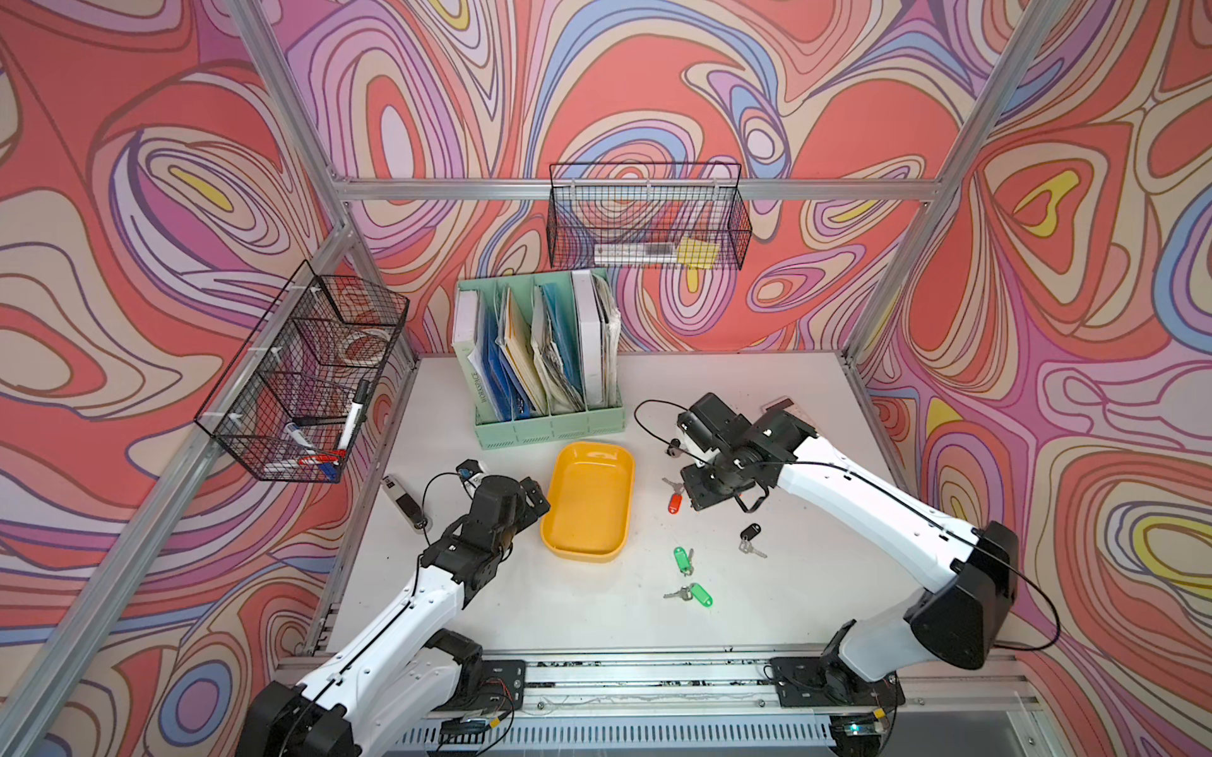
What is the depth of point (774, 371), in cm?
124.5
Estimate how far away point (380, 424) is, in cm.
113.9
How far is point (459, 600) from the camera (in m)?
0.561
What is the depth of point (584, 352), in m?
0.981
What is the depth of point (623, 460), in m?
0.950
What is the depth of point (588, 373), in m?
1.031
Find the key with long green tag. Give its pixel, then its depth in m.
(684, 560), 0.889 m
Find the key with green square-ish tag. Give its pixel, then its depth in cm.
(695, 590), 84.7 cm
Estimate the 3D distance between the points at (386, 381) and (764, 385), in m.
0.967
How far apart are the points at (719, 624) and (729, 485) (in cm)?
34.7
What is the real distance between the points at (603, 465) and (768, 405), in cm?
42.8
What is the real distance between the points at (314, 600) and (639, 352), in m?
0.904
